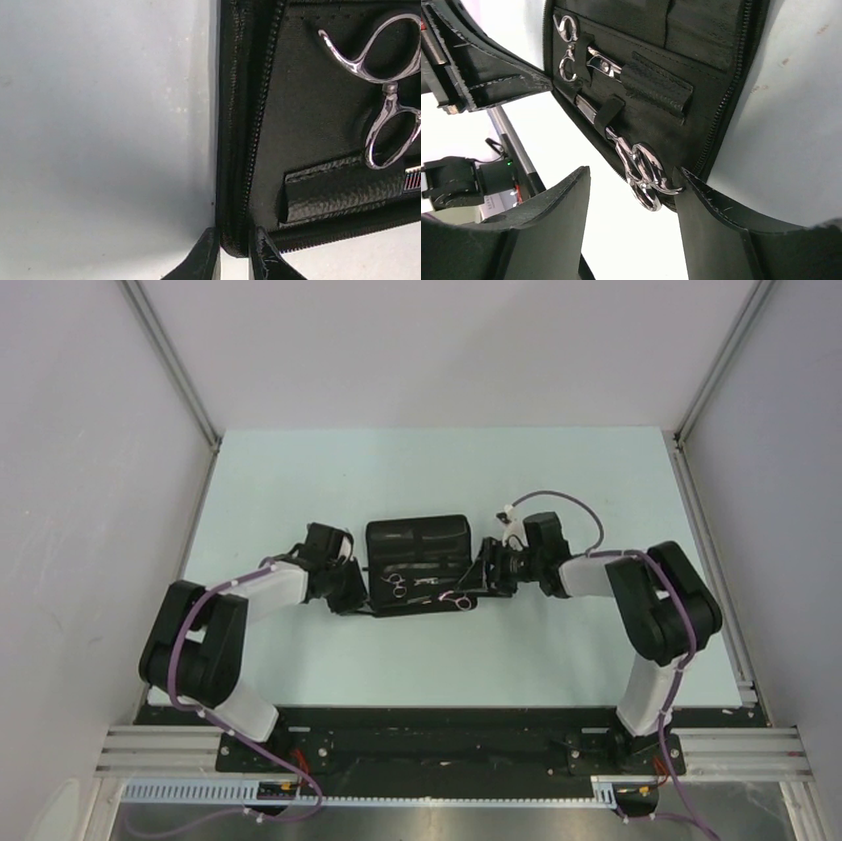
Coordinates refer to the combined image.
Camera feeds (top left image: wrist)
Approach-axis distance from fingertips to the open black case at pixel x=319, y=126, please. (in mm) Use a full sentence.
The forward distance from the fingertips along the gripper's axis to the open black case at pixel x=319, y=126 is 17mm.
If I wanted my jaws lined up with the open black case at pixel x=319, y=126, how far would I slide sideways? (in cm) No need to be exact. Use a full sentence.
The sideways correction needed to align the end effector with the open black case at pixel x=319, y=126 is 3cm right.
